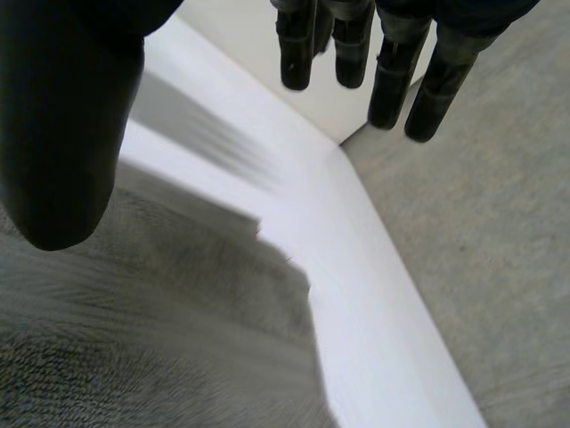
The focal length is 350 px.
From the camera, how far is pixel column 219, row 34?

Looks like 57.0 cm.

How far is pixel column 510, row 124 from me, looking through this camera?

It's 59.3 cm away.

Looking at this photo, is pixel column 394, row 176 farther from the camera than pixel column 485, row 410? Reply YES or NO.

YES

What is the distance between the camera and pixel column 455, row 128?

It's roughly 65.8 cm from the lens.

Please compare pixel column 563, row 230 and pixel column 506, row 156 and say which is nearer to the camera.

Pixel column 563, row 230 is closer.

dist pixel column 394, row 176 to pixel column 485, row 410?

approx 42.2 cm

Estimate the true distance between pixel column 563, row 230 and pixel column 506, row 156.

Somewhere around 14.8 cm.

